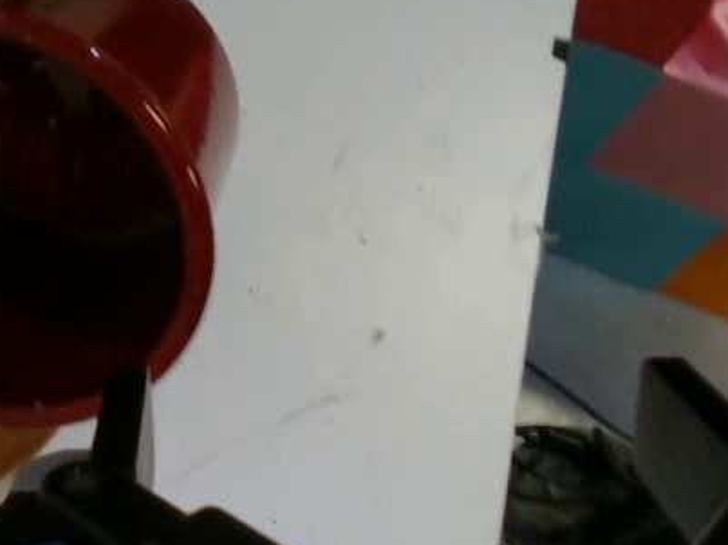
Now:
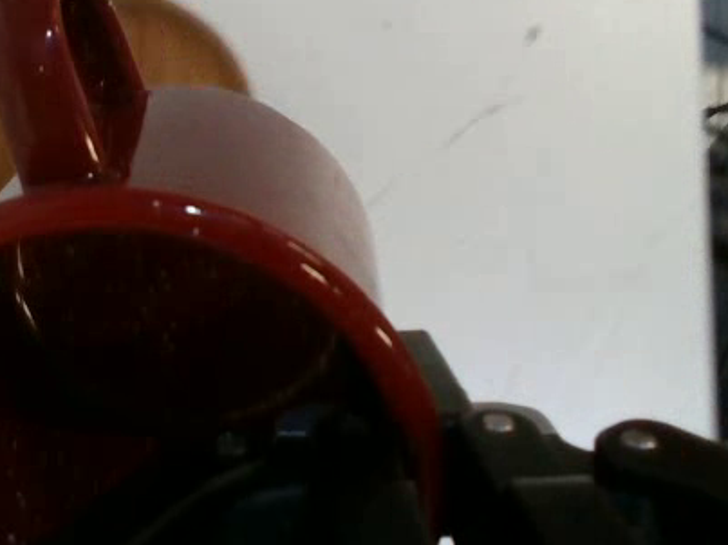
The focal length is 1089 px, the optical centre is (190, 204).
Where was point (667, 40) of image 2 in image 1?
[495, 373]
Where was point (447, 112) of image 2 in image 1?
[285, 392]
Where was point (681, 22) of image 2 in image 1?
[510, 359]
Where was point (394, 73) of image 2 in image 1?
[244, 340]
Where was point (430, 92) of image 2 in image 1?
[274, 368]
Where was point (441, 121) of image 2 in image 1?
[279, 400]
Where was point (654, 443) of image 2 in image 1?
on the gripper
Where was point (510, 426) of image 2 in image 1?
on the gripper
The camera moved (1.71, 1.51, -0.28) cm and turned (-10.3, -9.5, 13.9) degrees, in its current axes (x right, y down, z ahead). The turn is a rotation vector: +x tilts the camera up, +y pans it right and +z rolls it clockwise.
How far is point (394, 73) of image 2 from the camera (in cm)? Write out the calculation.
In image 1: (244, 340)
Lens distortion: small
With the camera's turn undone = (244, 340) rotated by (10.3, 9.5, -13.9) degrees = (434, 106)
Parallax in x = 434 - 394 = 40 px
Pixels from centre = 434 - 190 = 244 px
Depth = (focal length * move right - pixels from centre * move ahead) / parallax = (1089 * 1.71 - 244 * (-0.28)) / 40 = (1862.19 - (-68.32)) / 40 = 1930.51 / 40 = 48.3 cm
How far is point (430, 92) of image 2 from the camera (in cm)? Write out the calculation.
In image 1: (274, 368)
Lens distortion: small
With the camera's turn undone = (274, 368) rotated by (10.3, 9.5, -13.9) degrees = (471, 127)
Parallax in x = 471 - 430 = 41 px
Pixels from centre = 471 - 190 = 281 px
Depth = (focal length * move right - pixels from centre * move ahead) / parallax = (1089 * 1.71 - 281 * (-0.28)) / 41 = (1862.19 - (-78.68)) / 41 = 1940.87 / 41 = 47.3 cm
